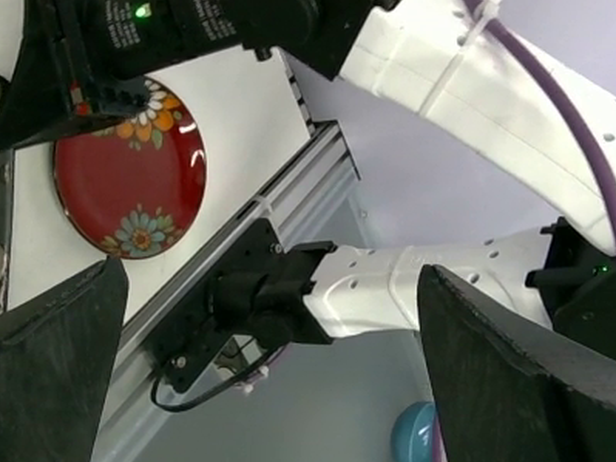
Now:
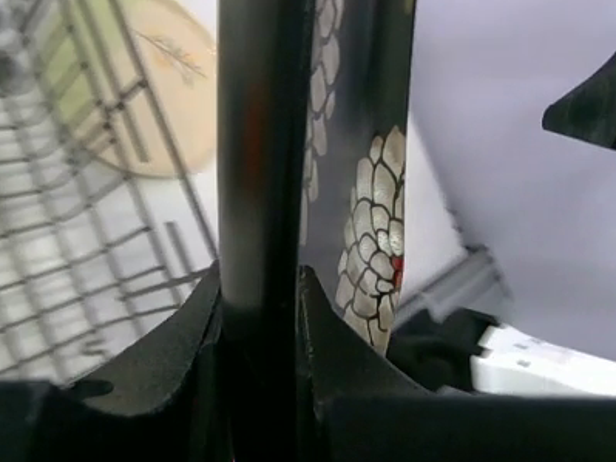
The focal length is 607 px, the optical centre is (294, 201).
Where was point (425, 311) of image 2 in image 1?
[262, 220]
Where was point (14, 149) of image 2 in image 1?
out of view
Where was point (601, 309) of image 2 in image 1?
[461, 197]
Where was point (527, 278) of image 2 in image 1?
[382, 160]
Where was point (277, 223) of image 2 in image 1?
moved
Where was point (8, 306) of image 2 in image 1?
out of view
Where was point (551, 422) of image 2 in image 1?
on the gripper
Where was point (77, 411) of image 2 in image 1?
on the gripper
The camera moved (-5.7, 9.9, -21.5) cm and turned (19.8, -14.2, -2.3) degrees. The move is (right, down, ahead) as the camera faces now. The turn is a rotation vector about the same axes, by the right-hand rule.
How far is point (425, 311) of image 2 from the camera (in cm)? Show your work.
Match in image 1: (262, 220)
Lens distortion: small
With the camera's turn undone = (262, 220) rotated by (-19.8, 14.2, 2.3) degrees = (414, 447)
Parallax in y = 447 - 311 = 136 px
Pixels from centre = 447 - 201 = 246 px
Depth = (focal length · move down - pixels from centre · move ahead) / parallax = (607 · 9.9 - 246 · (-21.5)) / 136 = (6009.3 - (-5289)) / 136 = 11298.3 / 136 = 83.1 cm
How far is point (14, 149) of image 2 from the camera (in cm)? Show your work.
Match in image 1: out of view, so can't triangulate
Depth by eye ≈ 53.8 cm
